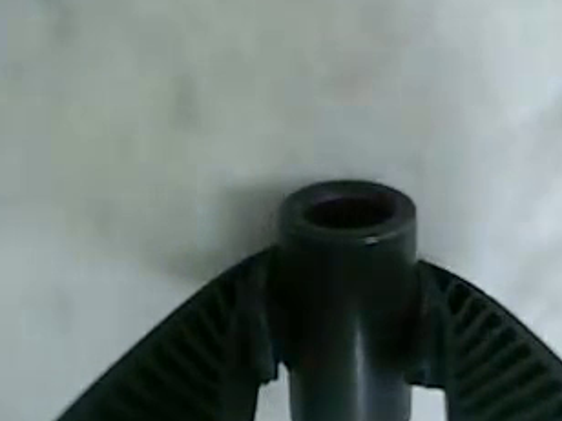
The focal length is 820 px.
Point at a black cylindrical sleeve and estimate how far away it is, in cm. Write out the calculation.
Pixel: (347, 339)
Edge pixels: (269, 317), (418, 317)
Apparent size = 418 - 269 = 149 px
True size ≈ 2.3 cm
Distance = focal length * true size / apparent size = 820 * 2.3 / 149 = 12.7 cm
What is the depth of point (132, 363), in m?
0.109
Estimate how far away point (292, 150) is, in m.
0.128
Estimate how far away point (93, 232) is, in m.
0.133
